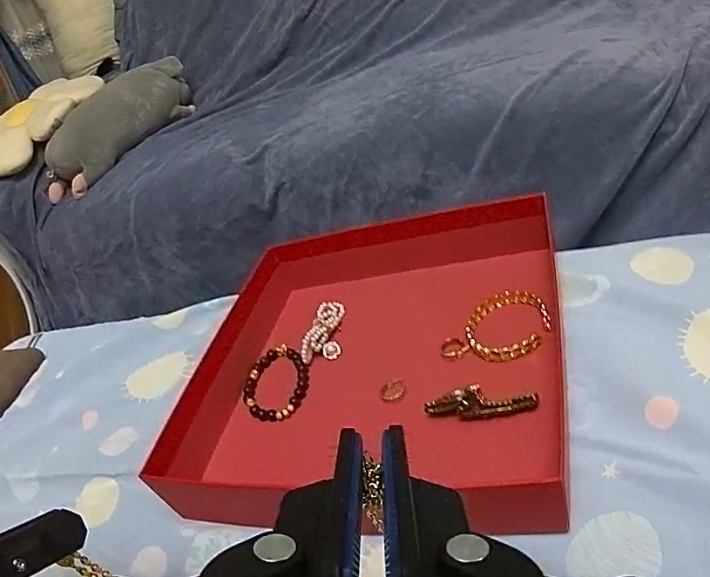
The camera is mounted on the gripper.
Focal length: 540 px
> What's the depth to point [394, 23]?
Approximately 105.2 centimeters.
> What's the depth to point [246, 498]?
Approximately 26.5 centimeters.
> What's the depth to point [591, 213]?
Approximately 73.6 centimeters.
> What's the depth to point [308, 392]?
Approximately 37.1 centimeters.
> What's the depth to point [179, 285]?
Approximately 105.9 centimeters.
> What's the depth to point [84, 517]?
Approximately 33.9 centimeters.
